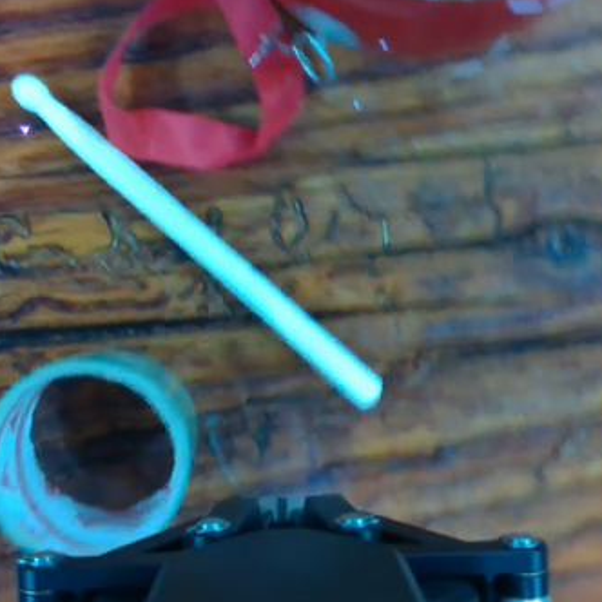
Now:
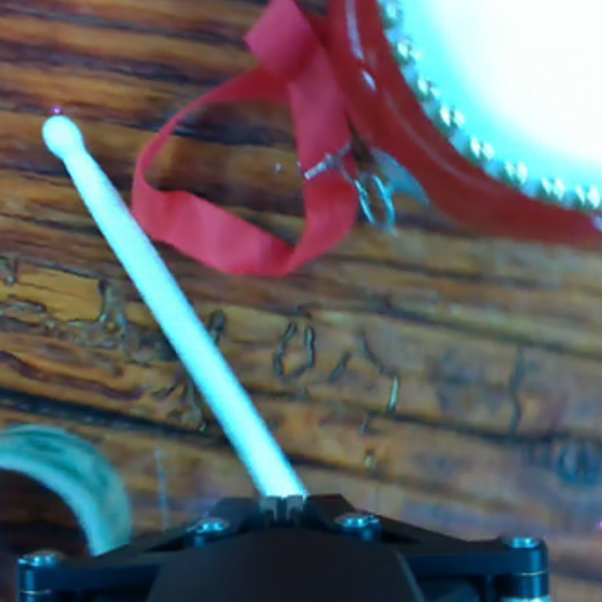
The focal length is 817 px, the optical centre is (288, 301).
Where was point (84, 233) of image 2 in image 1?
[75, 173]
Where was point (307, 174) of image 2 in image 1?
[251, 61]
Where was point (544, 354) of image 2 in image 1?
[508, 158]
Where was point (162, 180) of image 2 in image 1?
[128, 107]
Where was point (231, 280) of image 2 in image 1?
[214, 176]
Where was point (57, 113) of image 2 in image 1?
[19, 73]
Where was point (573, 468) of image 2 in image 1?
[561, 249]
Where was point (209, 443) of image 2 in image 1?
[239, 323]
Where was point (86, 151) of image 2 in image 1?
[54, 100]
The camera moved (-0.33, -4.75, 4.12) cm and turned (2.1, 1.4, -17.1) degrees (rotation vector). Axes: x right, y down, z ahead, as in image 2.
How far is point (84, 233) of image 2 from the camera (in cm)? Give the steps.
In image 1: (75, 173)
Lens distortion: small
Without the rotation = (75, 173) rotated by (-2.1, -1.4, 17.1) degrees = (98, 143)
Disparity in y = 143 - 233 = -90 px
Pixels from centre = 143 - 301 = -158 px
Depth = (focal length × move down - pixels from centre × move ahead) / disparity = (817 × (-4.75) - (-158) × 4.12) / (-90) = (-3880.75 - (-650.96)) / (-90) = -3229.79 / (-90) = 35.9 cm
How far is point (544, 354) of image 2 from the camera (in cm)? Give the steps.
In image 1: (508, 158)
Lens distortion: small
Without the rotation = (508, 158) rotated by (-2.1, -1.4, 17.1) degrees = (514, 256)
Disparity in y = 256 - 354 = -98 px
Pixels from centre = 256 - 301 = -45 px
Depth = (focal length × move down - pixels from centre × move ahead) / disparity = (817 × (-4.75) - (-45) × 4.12) / (-98) = (-3880.75 - (-185.4)) / (-98) = -3695.35 / (-98) = 37.7 cm
